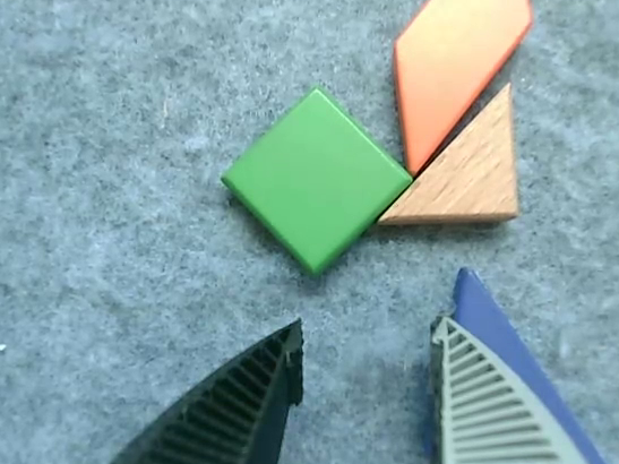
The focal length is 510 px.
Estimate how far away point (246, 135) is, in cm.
13.9
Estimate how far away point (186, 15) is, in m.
0.14
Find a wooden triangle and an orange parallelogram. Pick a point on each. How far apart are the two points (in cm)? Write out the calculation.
Wooden triangle: pixel (467, 177), depth ≈ 12.7 cm
Orange parallelogram: pixel (458, 52), depth ≈ 12.9 cm
Difference across the image ≈ 3.2 cm
Depth difference = 12.9 - 12.7 = 0.2 cm
Straight-line distance = sqrt(difference across the image^2 + depth difference^2) = sqrt(3.2^2 + 0.2^2) = 3.2 cm
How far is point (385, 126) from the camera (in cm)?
13.8
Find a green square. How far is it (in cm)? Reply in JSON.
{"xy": [317, 179], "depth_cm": 12.8}
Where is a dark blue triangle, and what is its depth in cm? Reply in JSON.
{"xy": [519, 353], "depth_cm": 12.3}
